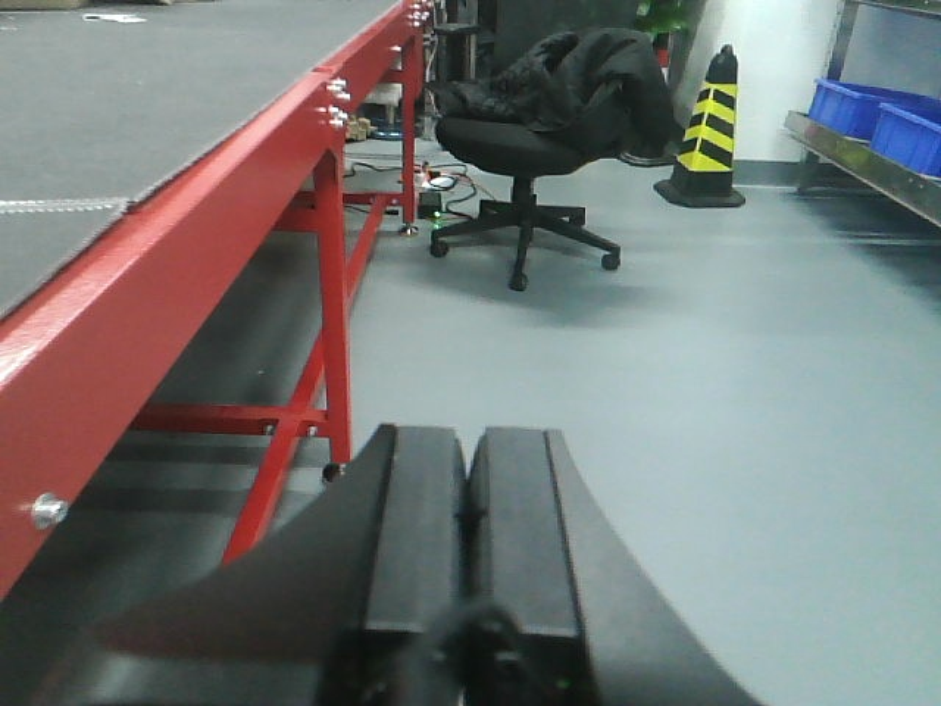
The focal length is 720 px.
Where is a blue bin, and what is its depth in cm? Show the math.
Location: (906, 138)
Endpoints: (905, 106), (905, 165)
Apparent size = 165 − 106 = 59 px
Actual size ≈ 18.7 cm
Depth = focal length × actual size / apparent size = 720 × 18.7 / 59 = 228.2 cm
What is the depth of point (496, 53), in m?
2.326
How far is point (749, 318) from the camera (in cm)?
212.4
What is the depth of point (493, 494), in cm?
10.0
